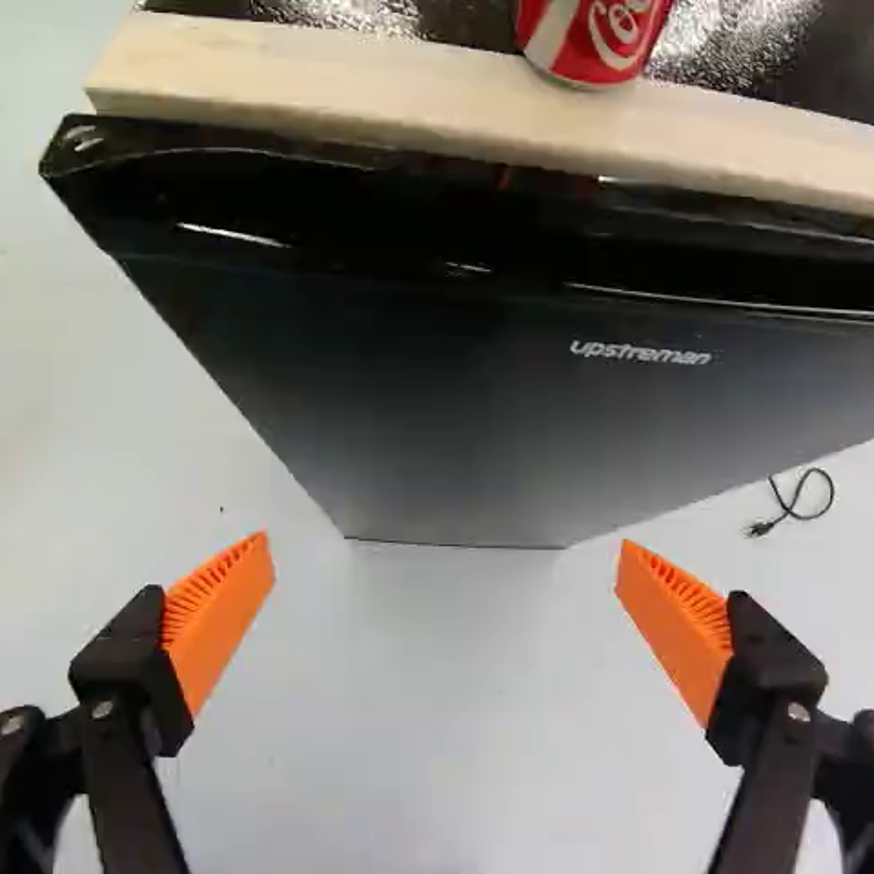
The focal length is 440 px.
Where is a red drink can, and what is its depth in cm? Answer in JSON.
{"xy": [594, 37], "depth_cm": 15.9}
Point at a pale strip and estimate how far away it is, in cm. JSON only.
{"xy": [397, 93], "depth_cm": 16.6}
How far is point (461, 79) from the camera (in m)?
0.172
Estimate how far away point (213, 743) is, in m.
0.737
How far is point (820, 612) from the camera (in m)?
0.955
